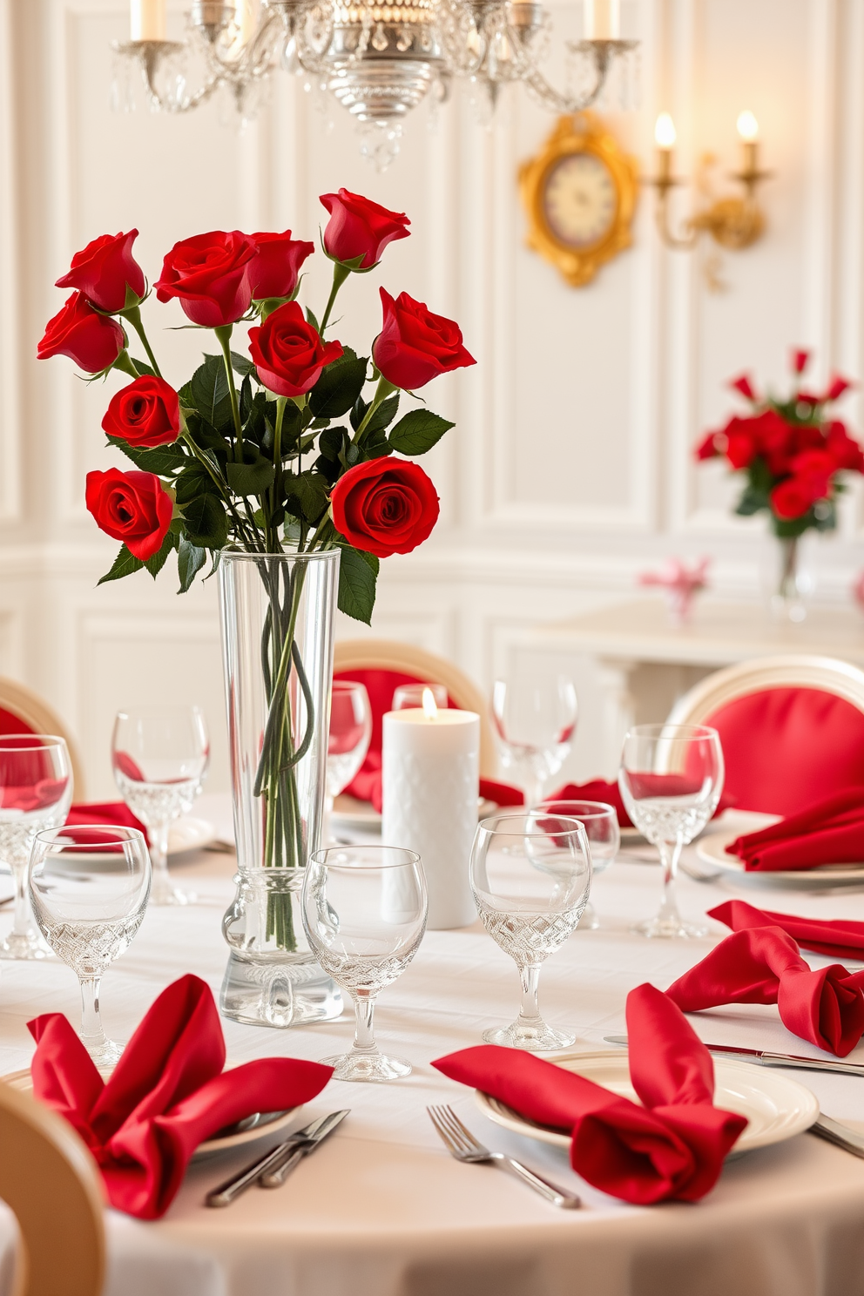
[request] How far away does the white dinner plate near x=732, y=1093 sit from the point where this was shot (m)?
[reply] 1.601m
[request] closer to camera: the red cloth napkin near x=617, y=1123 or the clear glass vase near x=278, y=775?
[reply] the red cloth napkin
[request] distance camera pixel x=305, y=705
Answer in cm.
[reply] 180.8cm
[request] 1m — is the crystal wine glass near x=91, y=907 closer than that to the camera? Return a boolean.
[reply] false
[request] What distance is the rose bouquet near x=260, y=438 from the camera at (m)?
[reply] 1.784m
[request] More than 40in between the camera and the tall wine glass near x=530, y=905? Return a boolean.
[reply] true
